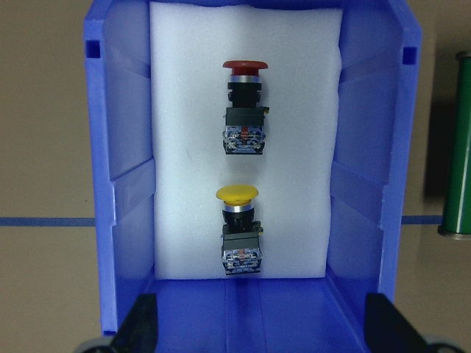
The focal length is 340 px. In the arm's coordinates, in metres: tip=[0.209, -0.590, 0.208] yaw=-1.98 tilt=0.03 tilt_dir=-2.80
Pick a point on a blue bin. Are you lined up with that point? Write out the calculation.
Blue bin: pixel (310, 314)
Going straight down, the gripper lands at: (248, 219)
Gap right in the picture ≈ 0.051 m
Gap up in the picture ≈ -0.080 m
Picture right, in the arm's axes = (cos(yaw), sin(yaw)) = (cos(-1.98), sin(-1.98)) = (-0.398, -0.917)
Picture up, in the arm's axes = (-sin(yaw), cos(yaw)) = (0.917, -0.398)
Move = gap right × picture right + gap up × picture up = 0.051 × (-0.398, -0.917) + (-0.080) × (0.917, -0.398) = (-0.094, -0.015) m
New position = tip + move = (0.209, -0.590) + (-0.094, -0.015) = (0.115, -0.605) m
Length of the move = √((-0.094)² + (-0.015)²) = 0.095 m
Lined up (within 0.02 m)? 0.095 ≥ 0.02, so no
